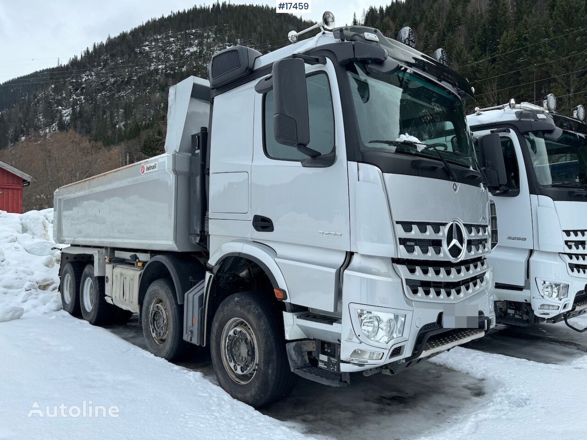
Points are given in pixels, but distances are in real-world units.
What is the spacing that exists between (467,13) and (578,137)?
49306 mm

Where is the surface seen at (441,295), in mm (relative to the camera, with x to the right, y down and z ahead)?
(1100, 564, 3381)

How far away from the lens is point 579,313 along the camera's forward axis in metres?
5.90

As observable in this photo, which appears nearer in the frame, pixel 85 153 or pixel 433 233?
pixel 433 233

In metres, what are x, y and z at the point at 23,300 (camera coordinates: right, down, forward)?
(-4.77, 1.43, 8.03)

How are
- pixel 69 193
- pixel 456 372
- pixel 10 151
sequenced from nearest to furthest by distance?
pixel 456 372 < pixel 69 193 < pixel 10 151

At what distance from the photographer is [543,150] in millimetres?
6102

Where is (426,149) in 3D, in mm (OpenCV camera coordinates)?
(1049, -558, 3580)

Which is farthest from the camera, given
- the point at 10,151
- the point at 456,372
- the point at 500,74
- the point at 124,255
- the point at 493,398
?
the point at 10,151

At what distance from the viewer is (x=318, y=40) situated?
3.67 meters

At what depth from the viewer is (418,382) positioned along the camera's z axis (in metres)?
4.75

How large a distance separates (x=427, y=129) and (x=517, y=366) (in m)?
3.02

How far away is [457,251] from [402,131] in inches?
40.6

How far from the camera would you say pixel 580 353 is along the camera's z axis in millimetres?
5781

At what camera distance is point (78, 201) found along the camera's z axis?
8.02 meters

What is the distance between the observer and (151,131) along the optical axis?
56188 millimetres

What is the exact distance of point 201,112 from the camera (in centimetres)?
538

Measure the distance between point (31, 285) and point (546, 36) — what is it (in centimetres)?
3681

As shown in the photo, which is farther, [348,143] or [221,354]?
[221,354]

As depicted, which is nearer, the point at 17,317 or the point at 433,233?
the point at 433,233

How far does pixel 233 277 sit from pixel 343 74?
7.31 ft

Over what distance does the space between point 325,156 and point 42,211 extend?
57.8 ft

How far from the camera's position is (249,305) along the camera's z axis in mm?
3947
